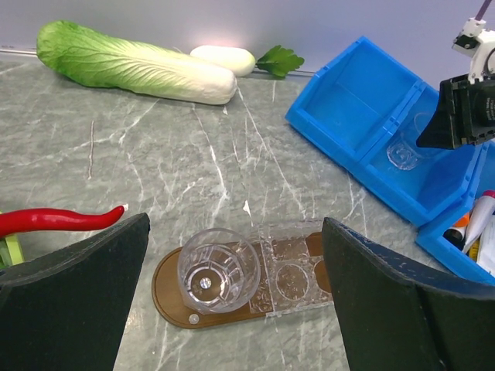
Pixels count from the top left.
Operator: the blue bin near (361, 93), width
(Unit: inches)
Robot: 5.9
Operator: What is the Euclidean distance between the blue bin near (361, 93) and the red chili near (29, 219) (inches)?
Robot: 25.6
Operator: Which is farther out, the red chili or the blue bin near (361, 93)?
Robot: blue bin
